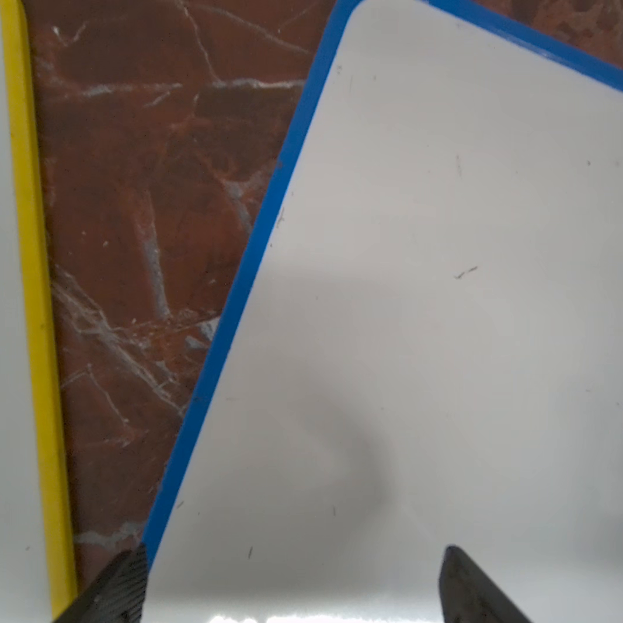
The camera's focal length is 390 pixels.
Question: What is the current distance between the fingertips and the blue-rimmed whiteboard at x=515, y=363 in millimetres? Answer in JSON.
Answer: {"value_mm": 91}

